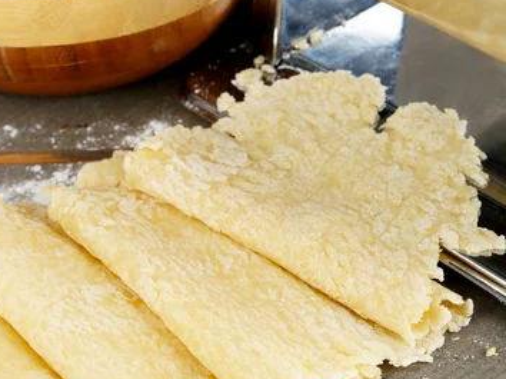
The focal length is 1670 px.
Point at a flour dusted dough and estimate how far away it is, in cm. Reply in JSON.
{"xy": [233, 306], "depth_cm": 56.2}
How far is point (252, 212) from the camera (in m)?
0.589
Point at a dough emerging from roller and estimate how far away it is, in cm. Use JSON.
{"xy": [335, 192], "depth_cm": 61.2}
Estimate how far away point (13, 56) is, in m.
0.670
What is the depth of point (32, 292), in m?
0.565
